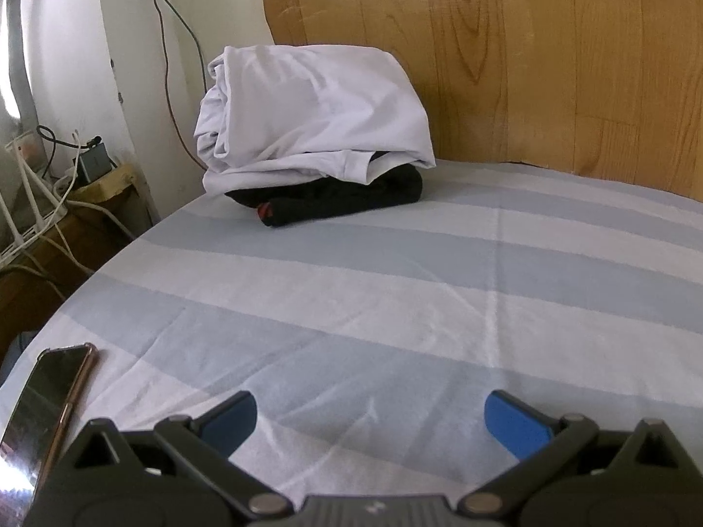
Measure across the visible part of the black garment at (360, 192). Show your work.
Actual span ~ 15.3 cm
Opposite edges: (256, 208), (422, 183)
Span in the image = sqrt((422 - 256)**2 + (208 - 183)**2) = 168 px
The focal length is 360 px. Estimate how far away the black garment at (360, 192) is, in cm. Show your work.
Depth = focal length * actual span / span in the image = 360 * 15.3 / 168 = 32.8 cm
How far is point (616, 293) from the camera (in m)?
0.197
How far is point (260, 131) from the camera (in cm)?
29.5
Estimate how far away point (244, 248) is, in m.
0.292
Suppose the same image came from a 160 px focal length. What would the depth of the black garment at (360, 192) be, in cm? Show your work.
Depth = focal length * actual span / span in the image = 160 * 15.3 / 168 = 14.6 cm
